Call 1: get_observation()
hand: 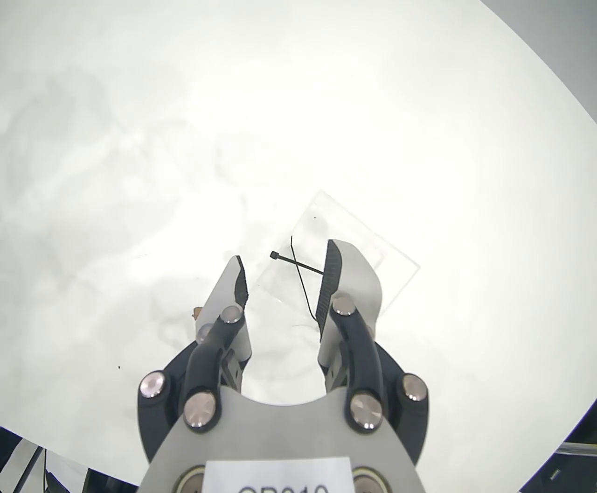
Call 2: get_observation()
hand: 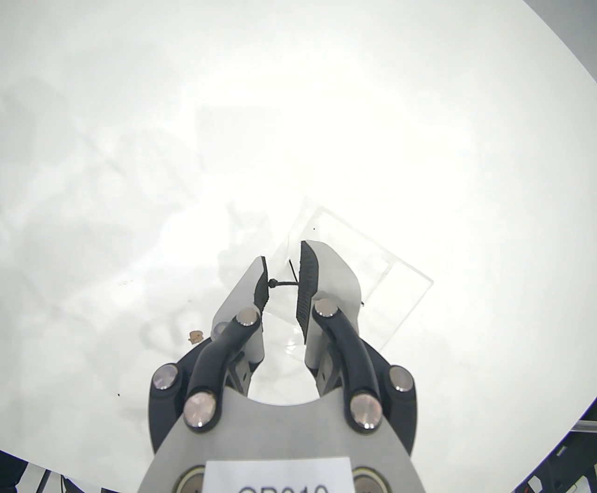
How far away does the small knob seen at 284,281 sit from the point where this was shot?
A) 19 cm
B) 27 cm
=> A
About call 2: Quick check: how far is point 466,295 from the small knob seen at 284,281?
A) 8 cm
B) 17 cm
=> B
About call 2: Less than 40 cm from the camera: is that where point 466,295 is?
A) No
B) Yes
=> B
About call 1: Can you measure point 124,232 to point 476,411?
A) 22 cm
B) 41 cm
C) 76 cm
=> B
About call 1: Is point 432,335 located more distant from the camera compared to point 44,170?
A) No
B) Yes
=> B
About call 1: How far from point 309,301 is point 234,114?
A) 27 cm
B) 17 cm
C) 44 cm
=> B
